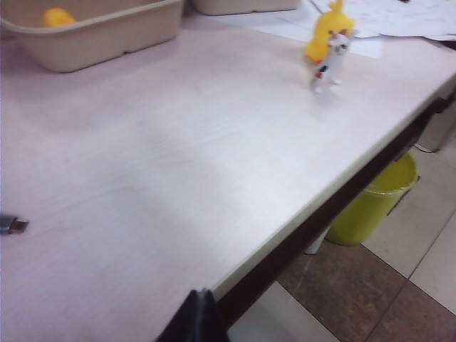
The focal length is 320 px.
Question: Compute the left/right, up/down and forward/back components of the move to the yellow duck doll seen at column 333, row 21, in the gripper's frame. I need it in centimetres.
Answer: Right by 10.3 centimetres, up by 5.5 centimetres, forward by 28.4 centimetres.

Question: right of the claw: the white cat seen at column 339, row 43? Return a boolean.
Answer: True

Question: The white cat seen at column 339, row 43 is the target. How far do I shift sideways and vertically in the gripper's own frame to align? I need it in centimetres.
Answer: Right by 9.8 centimetres, up by 4.0 centimetres.

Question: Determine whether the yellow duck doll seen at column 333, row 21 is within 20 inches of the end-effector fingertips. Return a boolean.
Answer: True

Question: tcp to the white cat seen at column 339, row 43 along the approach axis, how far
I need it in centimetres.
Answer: About 23.7 centimetres.

